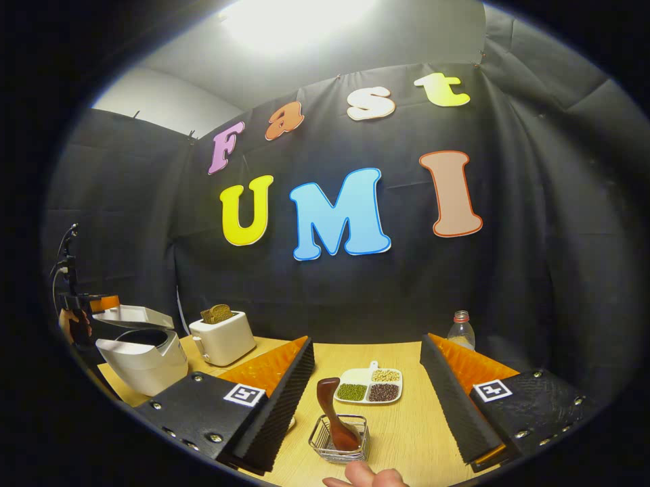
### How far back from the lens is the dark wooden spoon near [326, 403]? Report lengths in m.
0.198 m

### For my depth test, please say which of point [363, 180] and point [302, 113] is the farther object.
point [302, 113]

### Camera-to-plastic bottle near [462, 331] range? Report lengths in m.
0.323 m

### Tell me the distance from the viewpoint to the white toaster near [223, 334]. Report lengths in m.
0.593 m

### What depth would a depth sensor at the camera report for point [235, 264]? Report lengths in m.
0.886 m

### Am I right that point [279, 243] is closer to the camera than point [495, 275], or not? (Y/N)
N

